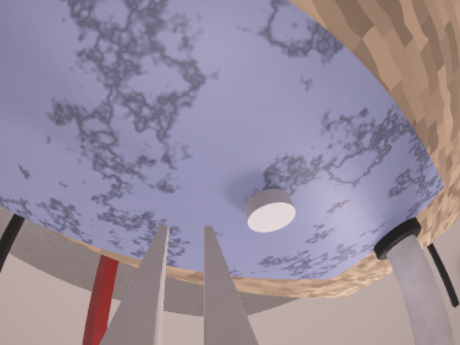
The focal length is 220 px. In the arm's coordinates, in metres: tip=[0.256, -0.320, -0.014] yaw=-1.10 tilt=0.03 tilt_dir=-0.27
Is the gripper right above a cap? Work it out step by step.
Cap: pixel (270, 210)
Spot straight below the gripper: (187, 197)
Offset right in the picture ≈ 0.057 m
Offset up in the picture ≈ -0.001 m
Picture right, in the arm's axes = (cos(yaw), sin(yaw)) = (cos(-1.10), sin(-1.10)) = (0.454, -0.891)
Picture up, in the arm's axes = (-sin(yaw), cos(yaw)) = (0.891, 0.454)
Move = offset right × picture right + offset up × picture up = 0.057 × (0.454, -0.891) + (-0.001) × (0.891, 0.454) = (0.025, -0.051) m
New position = tip + move = (0.256, -0.320) + (0.025, -0.051) = (0.281, -0.371) m
Length of the move = √(0.025² + (-0.051)²) = 0.057 m
Lined up (within 0.02 m)? 0.057 ≥ 0.02, so no
